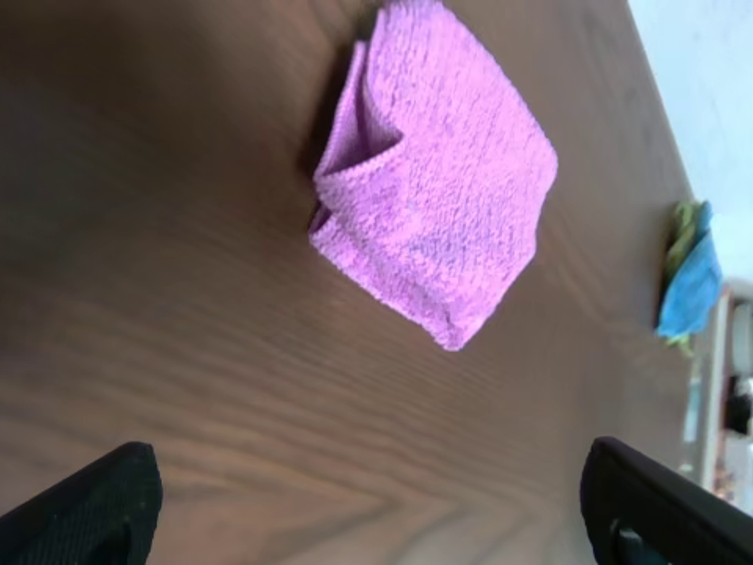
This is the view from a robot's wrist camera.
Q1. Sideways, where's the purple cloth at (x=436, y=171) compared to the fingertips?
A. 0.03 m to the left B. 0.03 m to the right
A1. B. 0.03 m to the right

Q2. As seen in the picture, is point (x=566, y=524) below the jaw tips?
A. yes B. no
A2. A. yes

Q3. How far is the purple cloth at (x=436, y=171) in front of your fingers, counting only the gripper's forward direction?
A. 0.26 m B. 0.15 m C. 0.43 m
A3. B. 0.15 m

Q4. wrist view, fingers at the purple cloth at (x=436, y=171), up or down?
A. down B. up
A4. B. up

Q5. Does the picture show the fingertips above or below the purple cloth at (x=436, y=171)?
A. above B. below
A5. B. below

